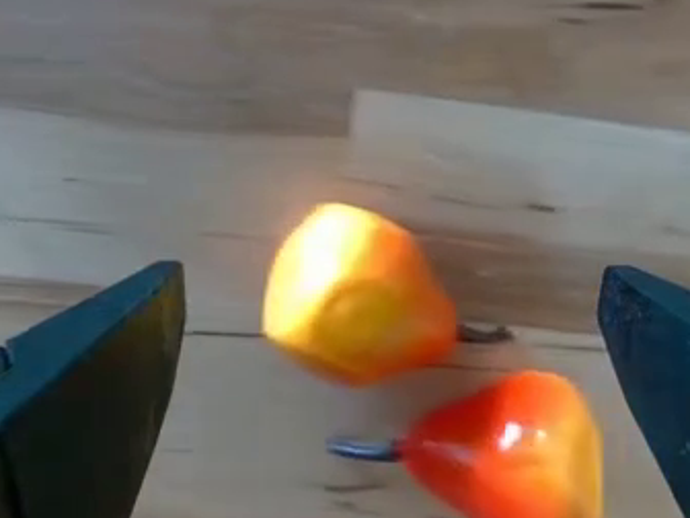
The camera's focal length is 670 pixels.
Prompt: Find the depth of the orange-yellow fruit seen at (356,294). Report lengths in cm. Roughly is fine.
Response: 10

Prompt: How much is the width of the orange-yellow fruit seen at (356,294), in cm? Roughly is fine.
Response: 3

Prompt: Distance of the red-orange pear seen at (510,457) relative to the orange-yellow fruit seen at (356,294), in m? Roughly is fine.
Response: 0.04

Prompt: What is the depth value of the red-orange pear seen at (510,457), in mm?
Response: 111

